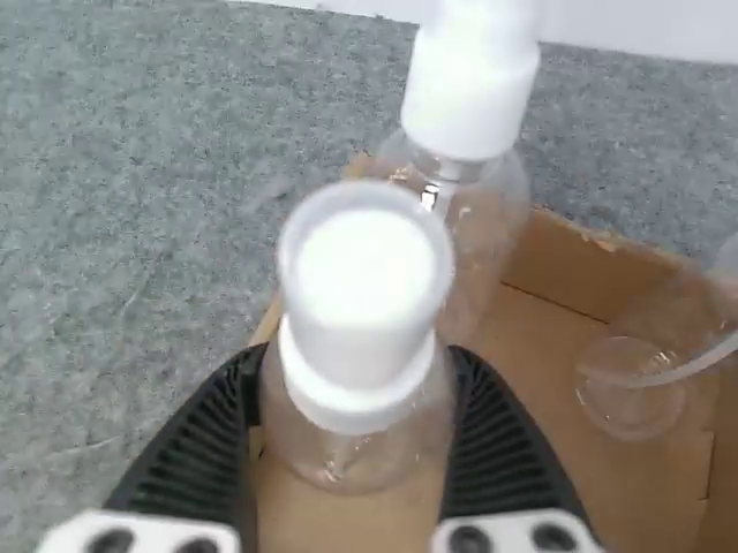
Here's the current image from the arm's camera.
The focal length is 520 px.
Input: What's the distance from my viewpoint to the surface at [203, 292]?
Output: Roughly 23.5 centimetres from the viewpoint.
Input: What distance is the surface at [285, 135] from the camera at?
Output: I'd estimate 27.7 centimetres.
Input: What's the depth to the surface at [112, 354]?
Output: About 22.1 centimetres.
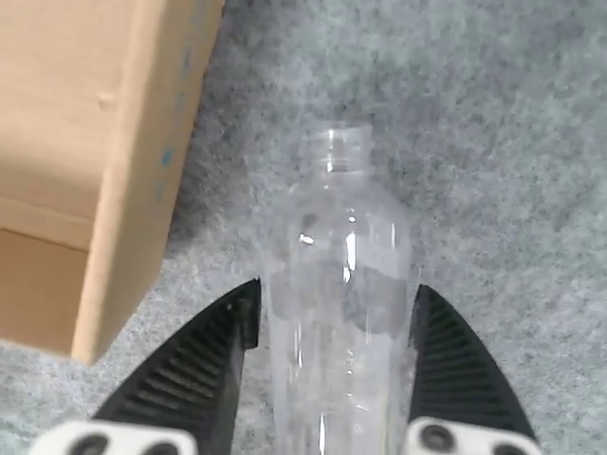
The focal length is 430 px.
Input: What's the distance from my viewpoint to the surface at [243, 235]?
Output: Roughly 14.7 centimetres from the viewpoint.
Input: What distance is the uncapped bottle at [337, 209] from the camera at?
Output: I'd estimate 13.0 centimetres.
Input: What's the depth to the surface at [588, 442]?
Output: About 17.8 centimetres.
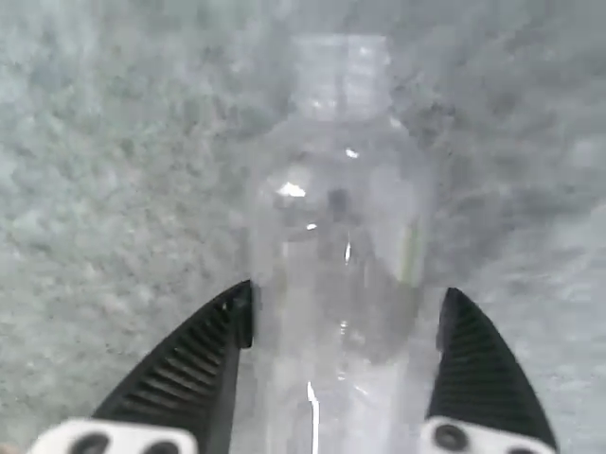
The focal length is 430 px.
Input: What's the distance from my viewpoint to the bare bottle at [347, 189]?
Output: Roughly 11.0 centimetres from the viewpoint.
Input: What distance is the surface at [349, 183] from the camera at?
Output: I'd estimate 10.9 centimetres.
Input: What's the depth to the surface at [90, 278]?
Output: About 13.5 centimetres.
